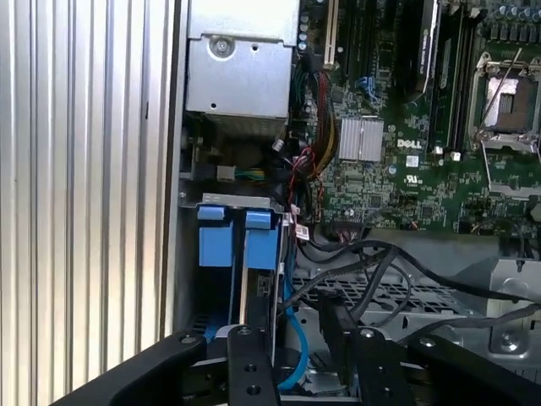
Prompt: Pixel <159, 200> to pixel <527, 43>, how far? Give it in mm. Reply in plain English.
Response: Looks like 423 millimetres.

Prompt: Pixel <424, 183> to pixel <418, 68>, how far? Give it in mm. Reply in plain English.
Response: Looks like 129 millimetres.

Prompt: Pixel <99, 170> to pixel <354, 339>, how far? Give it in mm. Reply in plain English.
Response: Looks like 332 millimetres.

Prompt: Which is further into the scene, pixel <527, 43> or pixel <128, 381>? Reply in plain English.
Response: Pixel <527, 43> sits farther back.

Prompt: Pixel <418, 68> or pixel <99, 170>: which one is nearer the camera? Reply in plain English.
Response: That's pixel <418, 68>.

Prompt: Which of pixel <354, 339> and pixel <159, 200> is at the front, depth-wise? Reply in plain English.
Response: Pixel <354, 339> is the nearer one.

